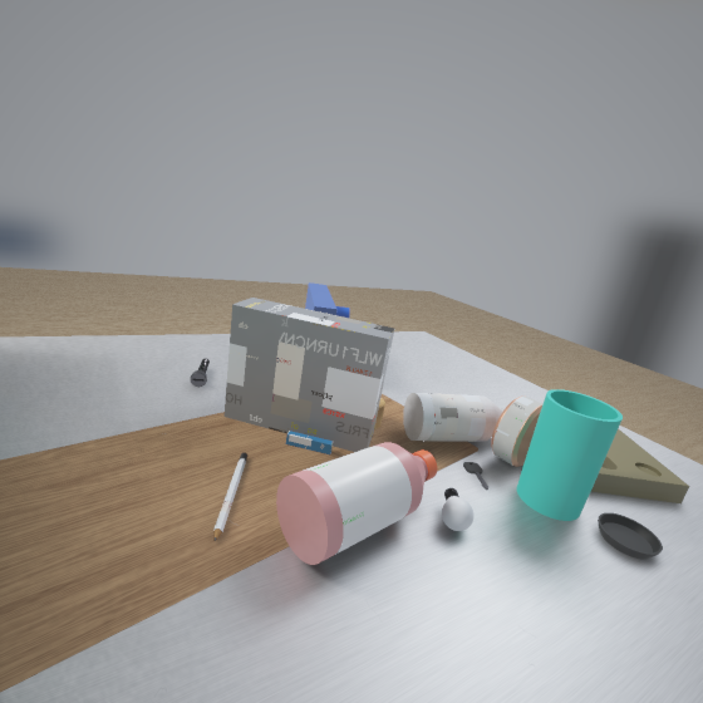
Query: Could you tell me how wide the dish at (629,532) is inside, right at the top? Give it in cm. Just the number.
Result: 5.3
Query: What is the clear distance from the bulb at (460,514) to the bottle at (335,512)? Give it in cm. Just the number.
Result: 1.7
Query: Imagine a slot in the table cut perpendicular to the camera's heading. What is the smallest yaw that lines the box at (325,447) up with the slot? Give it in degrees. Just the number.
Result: 10
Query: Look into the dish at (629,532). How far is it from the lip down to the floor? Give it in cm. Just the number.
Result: 0.8
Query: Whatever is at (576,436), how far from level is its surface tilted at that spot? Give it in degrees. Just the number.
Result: 89
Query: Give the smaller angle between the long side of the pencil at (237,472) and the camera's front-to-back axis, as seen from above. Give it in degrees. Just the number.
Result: 6
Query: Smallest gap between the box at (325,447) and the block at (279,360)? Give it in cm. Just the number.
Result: 1.2
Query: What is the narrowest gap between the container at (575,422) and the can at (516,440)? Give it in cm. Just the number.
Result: 1.3
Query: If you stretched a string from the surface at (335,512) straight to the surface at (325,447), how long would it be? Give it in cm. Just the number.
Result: 17.2
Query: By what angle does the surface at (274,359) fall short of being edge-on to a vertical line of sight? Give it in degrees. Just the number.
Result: 0
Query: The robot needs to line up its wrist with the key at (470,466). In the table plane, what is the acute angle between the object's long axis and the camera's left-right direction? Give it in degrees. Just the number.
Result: 82
